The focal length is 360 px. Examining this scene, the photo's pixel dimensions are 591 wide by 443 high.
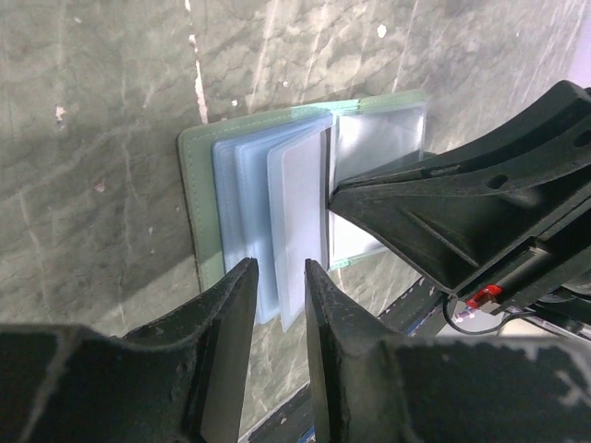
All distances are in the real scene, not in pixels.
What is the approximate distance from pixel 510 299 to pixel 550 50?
397 millimetres

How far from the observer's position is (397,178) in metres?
0.188

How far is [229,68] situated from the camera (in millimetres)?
141

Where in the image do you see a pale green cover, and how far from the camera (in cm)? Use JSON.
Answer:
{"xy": [193, 212], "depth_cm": 15.1}

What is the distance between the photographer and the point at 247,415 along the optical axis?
0.229 m

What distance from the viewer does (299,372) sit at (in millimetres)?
256

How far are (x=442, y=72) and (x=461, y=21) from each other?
0.037 m

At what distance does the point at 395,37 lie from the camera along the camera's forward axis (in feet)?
0.683

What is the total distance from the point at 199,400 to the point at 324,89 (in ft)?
0.506

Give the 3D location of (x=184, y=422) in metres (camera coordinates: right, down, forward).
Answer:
(-0.020, 0.035, 0.064)

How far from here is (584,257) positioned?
0.485ft

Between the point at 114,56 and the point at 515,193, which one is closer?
the point at 114,56

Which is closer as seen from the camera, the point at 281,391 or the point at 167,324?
the point at 167,324

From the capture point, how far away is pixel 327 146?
0.188 metres

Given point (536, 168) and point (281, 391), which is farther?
point (281, 391)

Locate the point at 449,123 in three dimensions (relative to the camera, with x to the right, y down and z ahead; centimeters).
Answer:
(12.6, -8.2, 29.4)

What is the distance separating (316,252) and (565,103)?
13.6cm

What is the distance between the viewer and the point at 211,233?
161 millimetres
